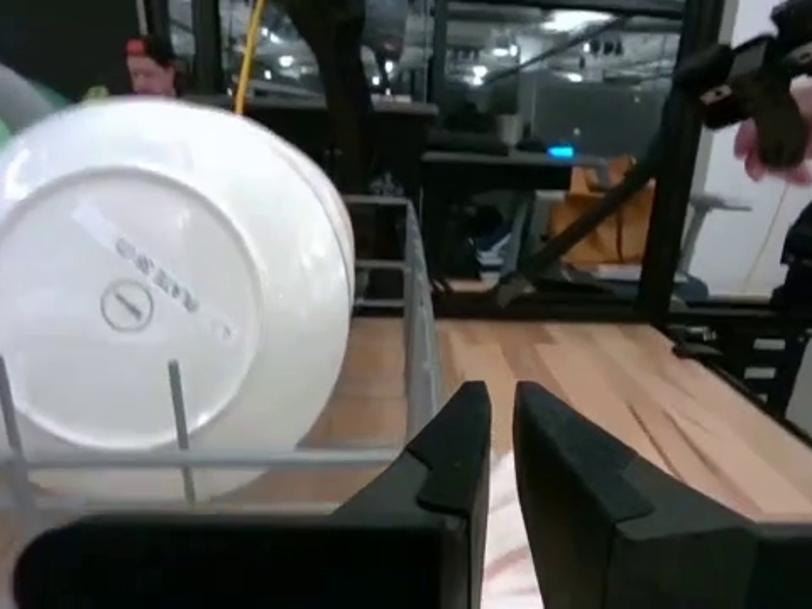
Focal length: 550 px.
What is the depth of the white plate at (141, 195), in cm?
28.6
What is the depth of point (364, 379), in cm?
52.1
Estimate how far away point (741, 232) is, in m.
2.77
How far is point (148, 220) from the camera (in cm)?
26.9
